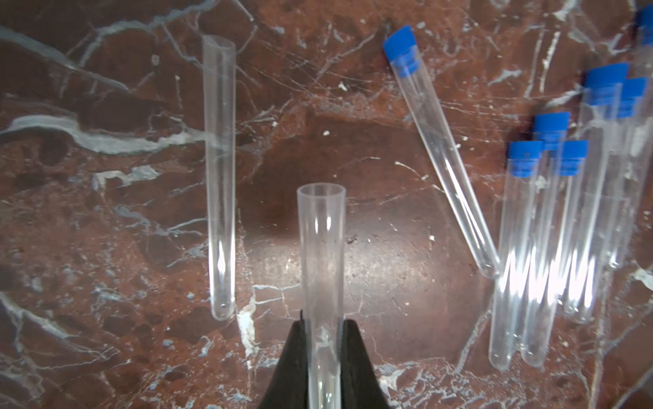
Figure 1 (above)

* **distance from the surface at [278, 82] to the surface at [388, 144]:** 3 inches.
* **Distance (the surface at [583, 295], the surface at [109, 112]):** 14 inches.
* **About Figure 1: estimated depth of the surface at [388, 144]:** 6 inches.
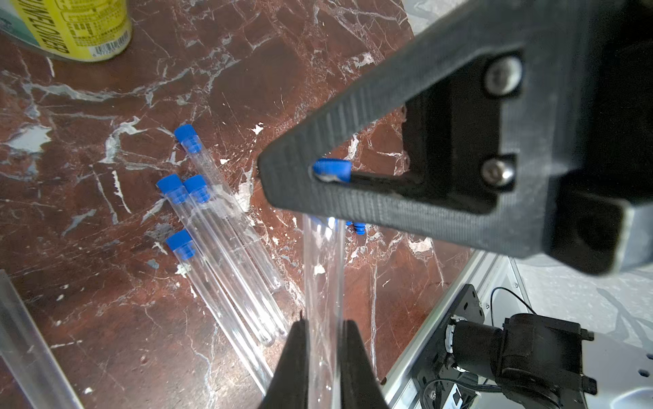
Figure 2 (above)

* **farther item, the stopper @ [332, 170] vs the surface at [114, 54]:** The surface at [114, 54].
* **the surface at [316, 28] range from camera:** 12 inches.
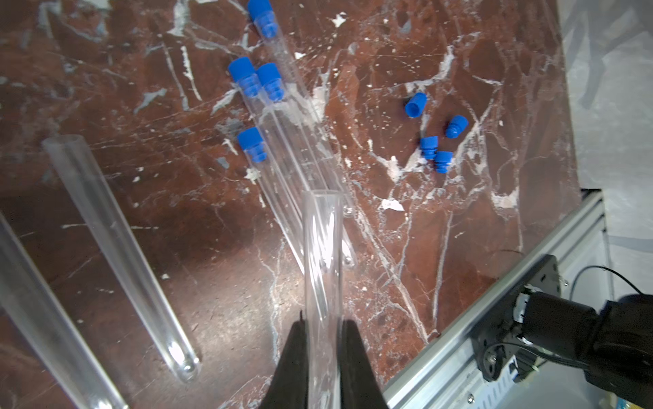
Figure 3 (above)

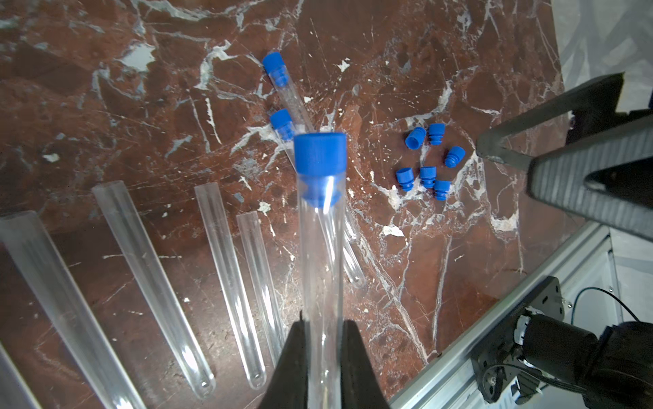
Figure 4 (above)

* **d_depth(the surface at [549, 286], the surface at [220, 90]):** 7 inches.
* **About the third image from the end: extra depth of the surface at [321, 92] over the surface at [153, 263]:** 5 inches.
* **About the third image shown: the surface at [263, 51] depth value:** 7 inches.
